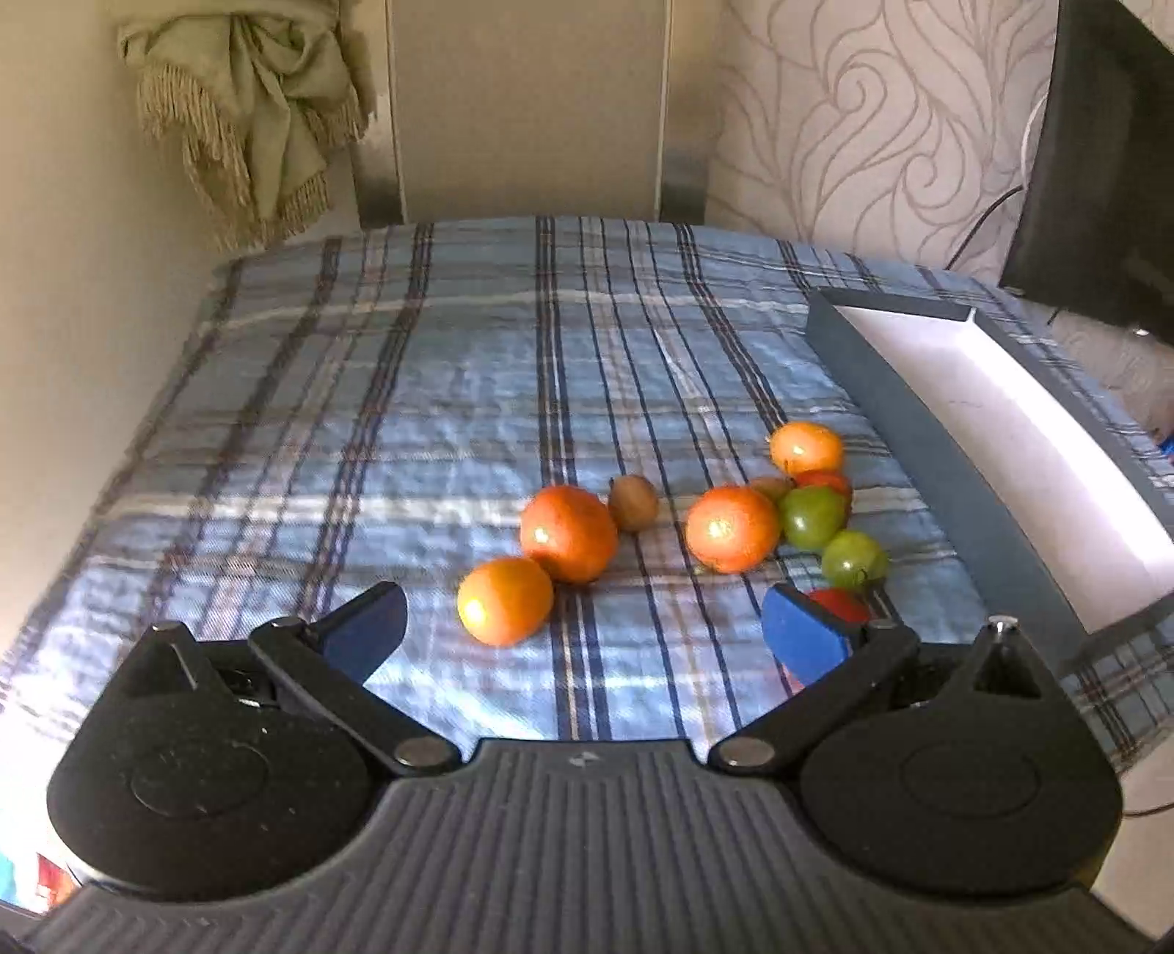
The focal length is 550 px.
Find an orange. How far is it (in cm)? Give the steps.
Position in the image: (569, 528)
Endpoints: (532, 500), (606, 565)
Span in pixels = √((606 - 532)² + (565 - 500)²) = 98 px
Real span ≈ 3.9 cm
Depth = focal length × real span / span in pixels = 550 × 3.9 / 98 = 21.9 cm
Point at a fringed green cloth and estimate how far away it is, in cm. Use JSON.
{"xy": [250, 81], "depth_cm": 33.2}
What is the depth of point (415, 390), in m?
0.323
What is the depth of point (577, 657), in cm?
18.9
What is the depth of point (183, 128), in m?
0.299
